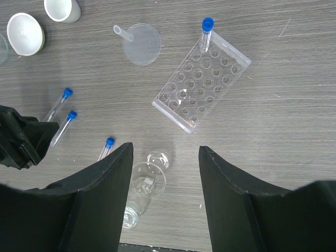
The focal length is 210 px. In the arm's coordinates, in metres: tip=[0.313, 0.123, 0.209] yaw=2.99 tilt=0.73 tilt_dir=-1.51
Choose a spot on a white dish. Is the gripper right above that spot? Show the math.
White dish: at (25, 32)
Going straight down, the gripper lands at: (188, 118)
Error right in the picture ≈ -0.275 m
Error up in the picture ≈ 0.139 m
Picture right, in the arm's axes = (cos(yaw), sin(yaw)) = (cos(2.99), sin(2.99)) = (-0.989, 0.151)
Picture up, in the arm's axes = (-sin(yaw), cos(yaw)) = (-0.151, -0.989)
Move = error right × picture right + error up × picture up = -0.275 × (-0.989, 0.151) + 0.139 × (-0.151, -0.989) = (0.251, -0.179) m
New position = tip + move = (0.313, 0.123) + (0.251, -0.179) = (0.564, -0.056) m
Length of the move = √(0.251² + (-0.179)²) = 0.308 m
Lined up (within 0.02 m)? 0.308 ≥ 0.02, so no
